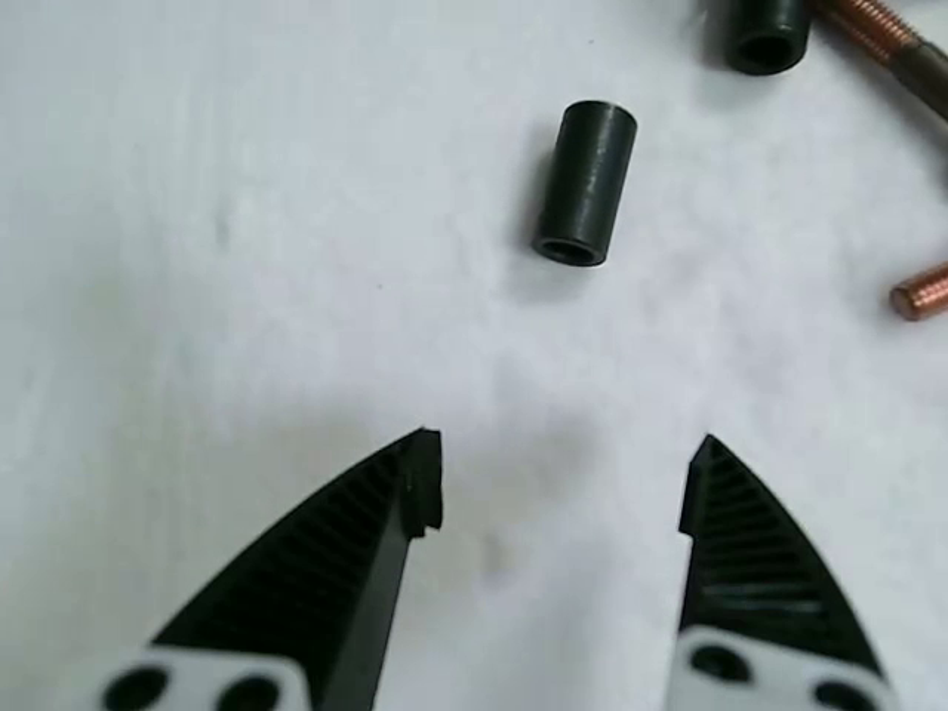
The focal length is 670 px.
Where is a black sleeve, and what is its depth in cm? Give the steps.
Pixel: (585, 181)
Edges: (565, 264), (604, 103)
Apparent size = sqrt((604 - 565)**2 + (264 - 103)**2) = 166 px
Real size ~ 3.9 cm
Depth = focal length * real size / apparent size = 670 * 3.9 / 166 = 15.7 cm
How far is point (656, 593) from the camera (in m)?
0.142
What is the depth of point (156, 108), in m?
0.190
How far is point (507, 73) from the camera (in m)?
0.178
